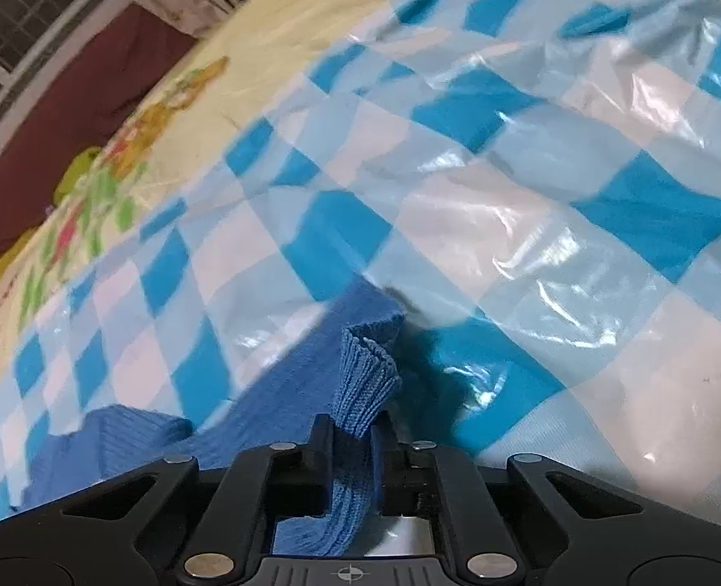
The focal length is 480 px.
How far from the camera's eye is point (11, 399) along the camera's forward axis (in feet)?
1.358

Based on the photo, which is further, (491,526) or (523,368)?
(523,368)

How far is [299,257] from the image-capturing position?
25.2 centimetres

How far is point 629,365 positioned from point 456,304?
7.0cm

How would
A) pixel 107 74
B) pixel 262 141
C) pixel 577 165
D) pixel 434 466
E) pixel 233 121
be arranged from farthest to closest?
1. pixel 107 74
2. pixel 233 121
3. pixel 262 141
4. pixel 577 165
5. pixel 434 466

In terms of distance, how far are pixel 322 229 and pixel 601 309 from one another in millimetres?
146

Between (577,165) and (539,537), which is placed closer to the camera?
(539,537)

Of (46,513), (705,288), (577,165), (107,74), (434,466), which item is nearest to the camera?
(46,513)

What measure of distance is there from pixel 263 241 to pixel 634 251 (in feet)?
0.646

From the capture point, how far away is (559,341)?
15.3 centimetres

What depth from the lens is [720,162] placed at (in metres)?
0.155

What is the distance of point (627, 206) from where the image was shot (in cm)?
16.5

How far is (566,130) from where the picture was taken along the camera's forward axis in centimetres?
19.6

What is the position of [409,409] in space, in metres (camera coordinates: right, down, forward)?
(0.018, 0.042, 0.169)

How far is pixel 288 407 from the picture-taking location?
196 mm

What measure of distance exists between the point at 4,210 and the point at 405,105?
2.136 m

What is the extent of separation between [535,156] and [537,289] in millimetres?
66

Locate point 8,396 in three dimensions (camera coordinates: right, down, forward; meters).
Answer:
(-0.389, 0.111, 0.420)

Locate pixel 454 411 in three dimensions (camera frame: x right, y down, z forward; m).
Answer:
(0.033, 0.040, 0.161)

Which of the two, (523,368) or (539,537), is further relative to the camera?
(523,368)

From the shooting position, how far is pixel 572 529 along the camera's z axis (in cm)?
6.1

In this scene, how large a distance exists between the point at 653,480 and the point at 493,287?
0.092 meters

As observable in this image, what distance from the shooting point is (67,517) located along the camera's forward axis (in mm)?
59
